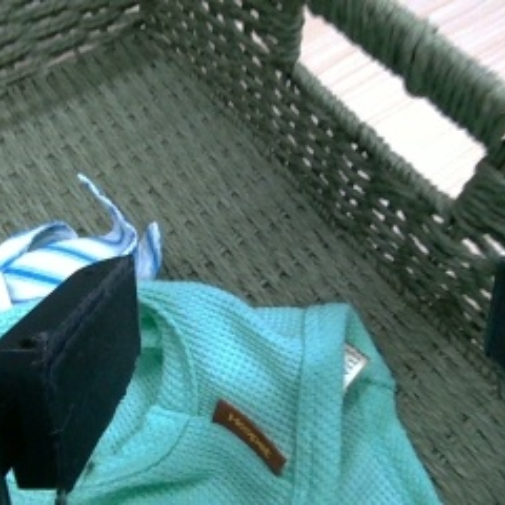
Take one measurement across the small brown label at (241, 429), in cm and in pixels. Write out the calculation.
Actual size ≈ 3.1 cm
Edges: (214, 406), (283, 464)
Apparent size = √((283 − 214)² + (464 − 406)²) = 90 px
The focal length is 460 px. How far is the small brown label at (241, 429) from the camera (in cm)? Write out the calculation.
Depth = focal length × actual size ÷ apparent size = 460 × 3.1 ÷ 90 = 15.8 cm
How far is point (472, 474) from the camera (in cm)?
17.5
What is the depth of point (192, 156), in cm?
24.3
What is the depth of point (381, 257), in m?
0.210
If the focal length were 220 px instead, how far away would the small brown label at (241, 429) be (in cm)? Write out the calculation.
Depth = focal length × actual size ÷ apparent size = 220 × 3.1 ÷ 90 = 7.6 cm
